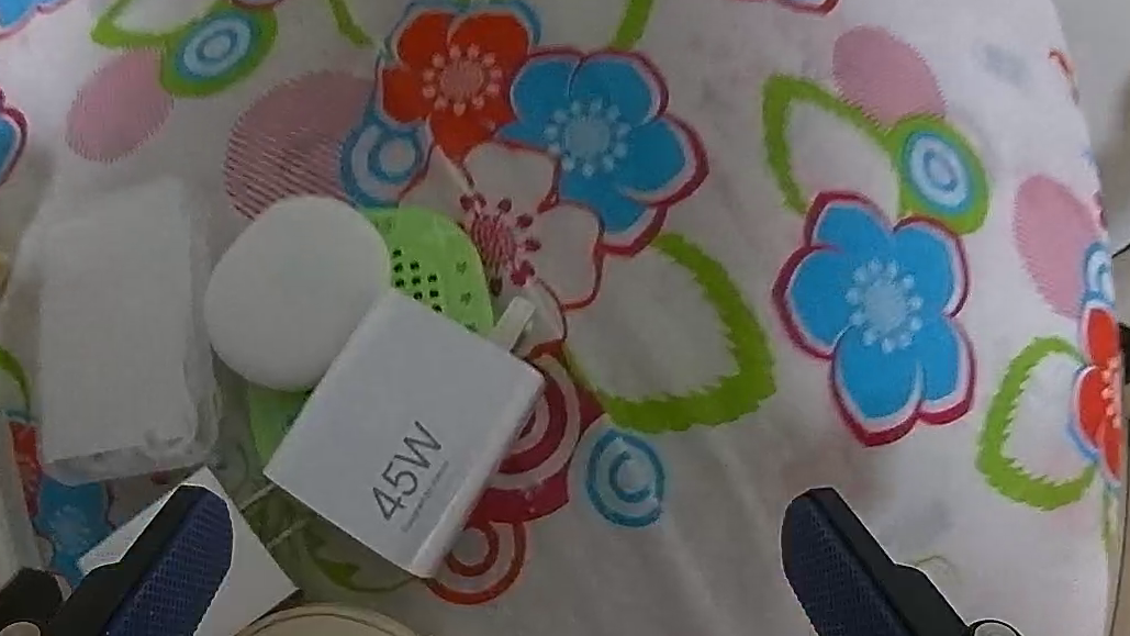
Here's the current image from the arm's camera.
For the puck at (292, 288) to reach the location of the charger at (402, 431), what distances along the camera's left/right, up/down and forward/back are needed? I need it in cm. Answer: 3.4 to the right, 3.3 down, 2.3 back
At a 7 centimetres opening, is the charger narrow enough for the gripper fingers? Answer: Yes.
